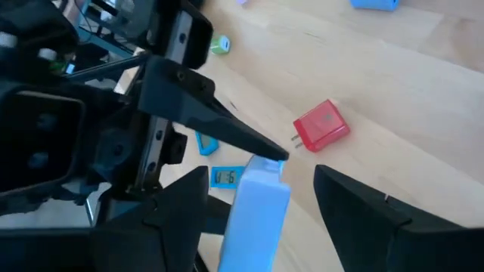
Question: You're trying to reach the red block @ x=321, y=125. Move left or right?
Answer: right

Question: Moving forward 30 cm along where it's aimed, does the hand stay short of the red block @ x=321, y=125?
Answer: nope

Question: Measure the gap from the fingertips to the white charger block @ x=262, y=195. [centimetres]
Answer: 3.6

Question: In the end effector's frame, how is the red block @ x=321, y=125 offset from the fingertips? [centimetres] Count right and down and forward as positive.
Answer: (9.0, 4.2, 19.5)

